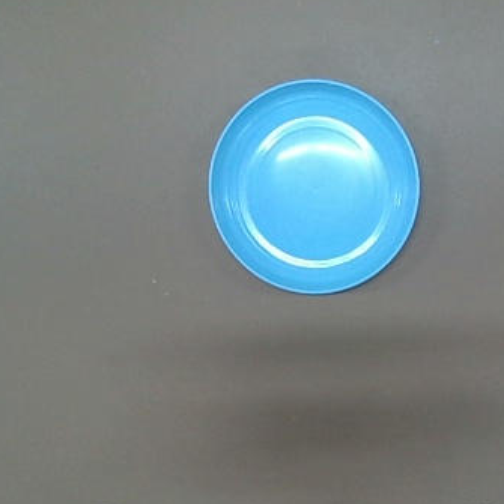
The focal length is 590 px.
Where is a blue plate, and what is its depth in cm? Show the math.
Position in the image: (316, 188)
Edge pixels: (314, 80), (314, 292)
Size in the image = 292 − 80 = 212 px
Actual size ≈ 19.7 cm
Depth = focal length × actual size ÷ size in the image = 590 × 19.7 ÷ 212 = 54.8 cm
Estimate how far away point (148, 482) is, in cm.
62.9
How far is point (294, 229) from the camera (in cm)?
56.8
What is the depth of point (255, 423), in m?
0.61
